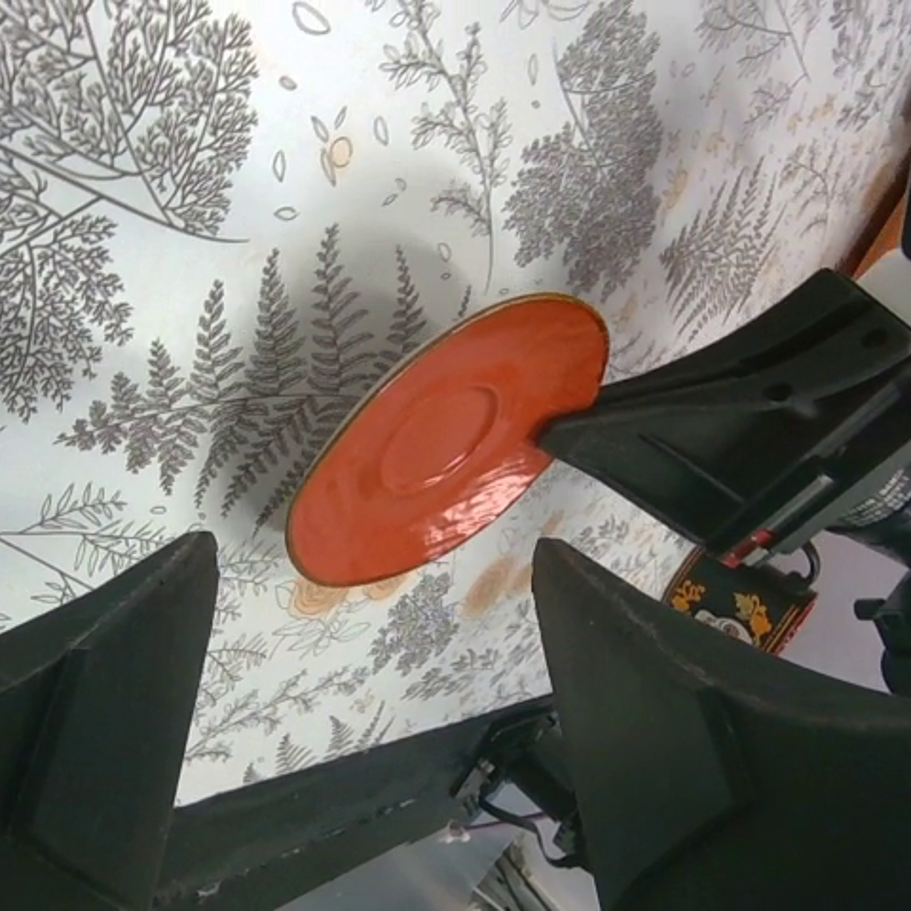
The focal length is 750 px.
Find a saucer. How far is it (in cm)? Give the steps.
Position in the image: (443, 441)
Edges: (310, 581), (585, 306)
Size in the image = √((585 - 310)² + (581 - 306)²) = 389 px
Actual size ≈ 11.7 cm
Distance from the camera = focal length · actual size / size in the image = 750 · 11.7 / 389 = 22.6 cm
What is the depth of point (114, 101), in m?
0.145
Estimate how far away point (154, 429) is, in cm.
19.3
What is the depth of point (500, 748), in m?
0.589
